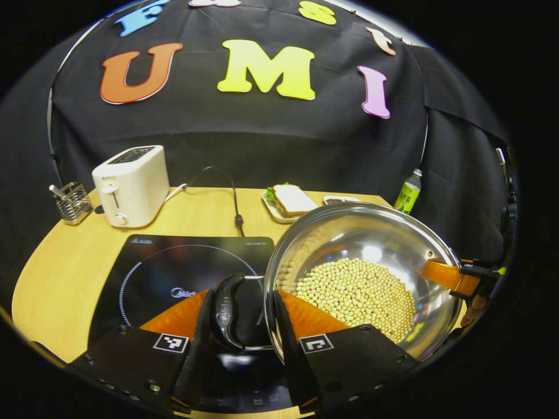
What is the depth value of the white toaster? Use a full sentence.
The white toaster appears at a camera distance of 268 mm.
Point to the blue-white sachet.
I can't see the blue-white sachet here.
